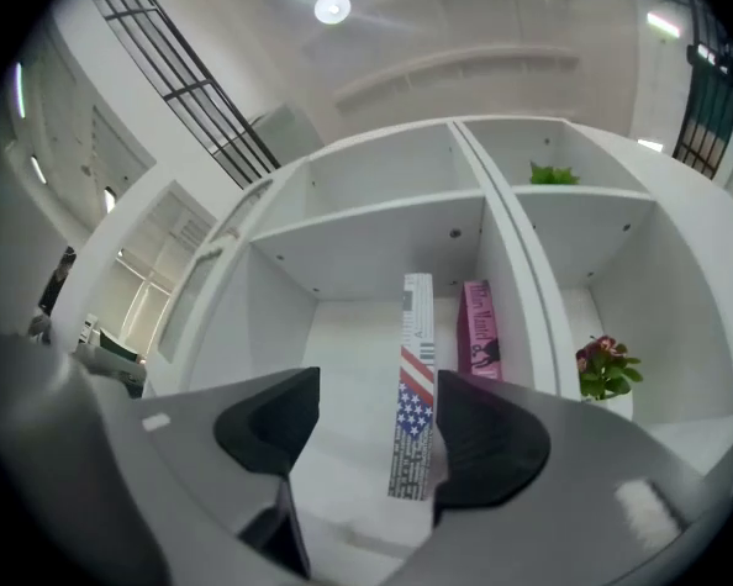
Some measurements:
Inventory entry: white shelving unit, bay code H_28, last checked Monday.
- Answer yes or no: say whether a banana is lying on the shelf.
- No, there isn't.
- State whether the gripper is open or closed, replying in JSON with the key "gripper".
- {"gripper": "open"}
- what's the gap in depth from the pink book @ x=480, y=331 to the surface at x=294, y=253
No need to be exact.
- about 14 centimeters
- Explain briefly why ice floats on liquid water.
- Ice floats because it is less dense than liquid water.
- Which is closer: the surface at x=337, y=400, the flag cover @ x=415, y=389?
- the flag cover @ x=415, y=389
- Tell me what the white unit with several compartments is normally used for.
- Storing and displaying things
- Quick one: depth of the surface at x=411, y=112? No need to be exact.
- about 246 centimeters
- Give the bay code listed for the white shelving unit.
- H_28
